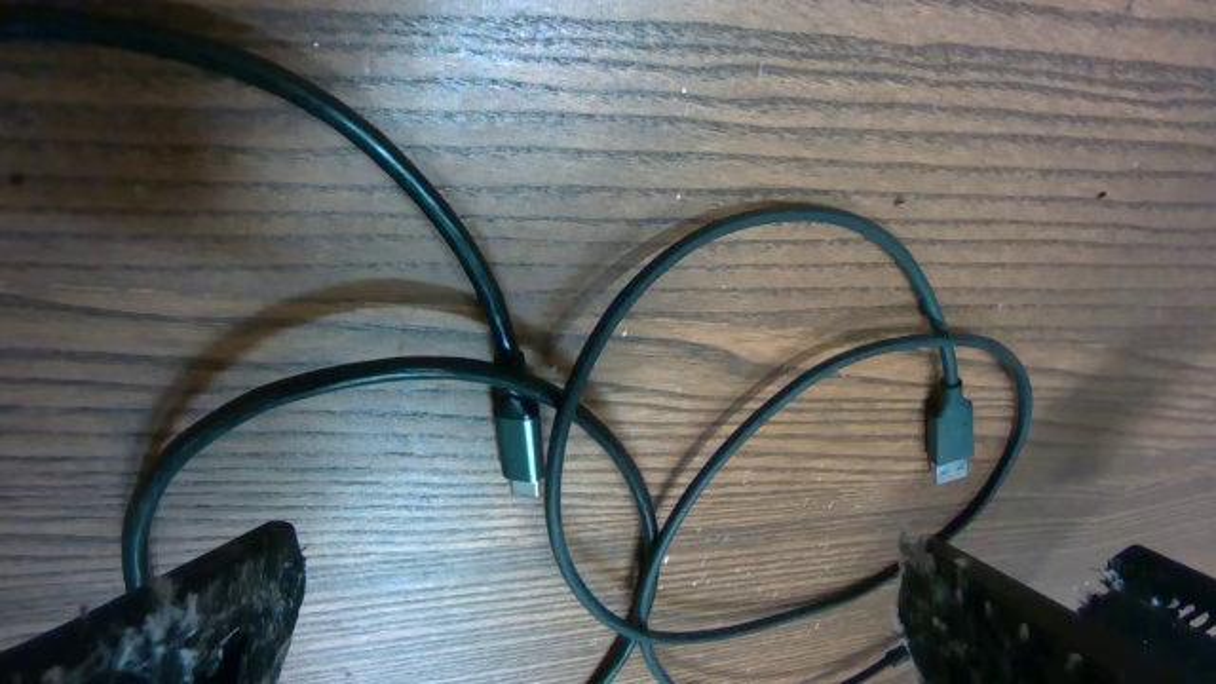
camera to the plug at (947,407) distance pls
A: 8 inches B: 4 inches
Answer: A
